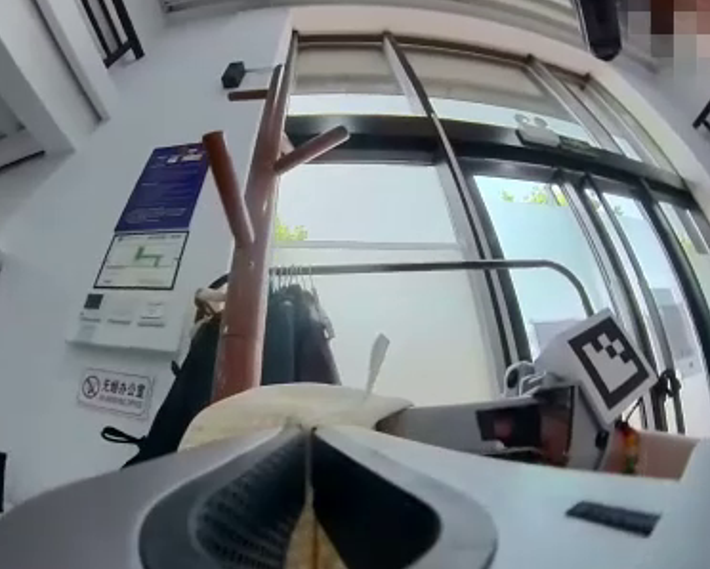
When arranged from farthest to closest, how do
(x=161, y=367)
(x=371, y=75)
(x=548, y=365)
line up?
(x=371, y=75), (x=161, y=367), (x=548, y=365)

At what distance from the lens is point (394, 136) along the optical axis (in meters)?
1.477

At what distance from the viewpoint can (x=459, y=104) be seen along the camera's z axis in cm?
204.3

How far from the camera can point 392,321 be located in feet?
3.611

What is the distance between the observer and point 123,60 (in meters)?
1.505

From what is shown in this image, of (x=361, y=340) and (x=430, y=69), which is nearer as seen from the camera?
(x=361, y=340)

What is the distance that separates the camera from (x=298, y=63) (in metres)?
2.271

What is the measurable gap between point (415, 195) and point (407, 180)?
0.114 meters

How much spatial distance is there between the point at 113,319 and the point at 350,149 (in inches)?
53.87

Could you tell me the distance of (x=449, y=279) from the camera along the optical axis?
1.214 meters

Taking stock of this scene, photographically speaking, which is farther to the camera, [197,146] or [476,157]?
[476,157]

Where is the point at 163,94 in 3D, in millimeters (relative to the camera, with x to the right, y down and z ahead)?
(-1029, -1085, 1212)

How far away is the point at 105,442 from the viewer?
522 mm

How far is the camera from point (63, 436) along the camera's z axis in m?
0.496

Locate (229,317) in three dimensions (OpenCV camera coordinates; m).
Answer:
(-0.091, 0.025, 0.197)

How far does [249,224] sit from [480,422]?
8.71 inches

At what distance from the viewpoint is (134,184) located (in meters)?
0.874

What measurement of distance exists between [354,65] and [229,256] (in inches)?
97.95

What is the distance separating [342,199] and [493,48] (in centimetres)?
299.9

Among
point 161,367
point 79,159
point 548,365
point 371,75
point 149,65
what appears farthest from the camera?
point 371,75

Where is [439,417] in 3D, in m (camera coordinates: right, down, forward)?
(0.056, 0.084, 0.175)

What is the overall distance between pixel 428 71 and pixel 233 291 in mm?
3016

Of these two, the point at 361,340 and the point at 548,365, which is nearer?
the point at 548,365
